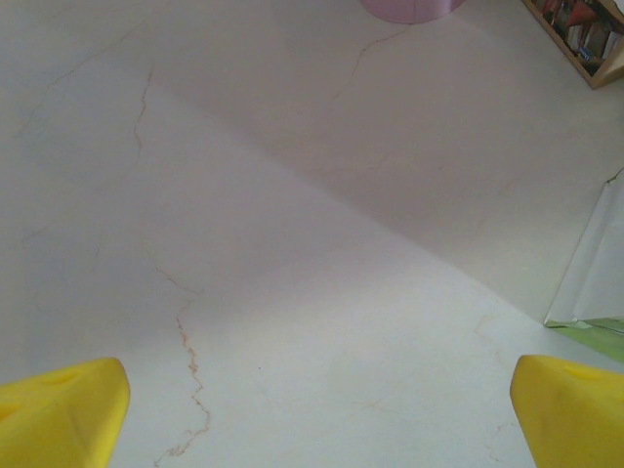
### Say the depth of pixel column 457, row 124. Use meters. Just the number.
0.293

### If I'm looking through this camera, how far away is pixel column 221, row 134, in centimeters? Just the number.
33.8

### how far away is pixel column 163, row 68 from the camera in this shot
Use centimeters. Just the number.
37.4

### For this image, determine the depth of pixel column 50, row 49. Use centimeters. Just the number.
41.9

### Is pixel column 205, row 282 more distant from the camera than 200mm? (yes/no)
yes

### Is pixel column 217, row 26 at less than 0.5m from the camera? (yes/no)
yes

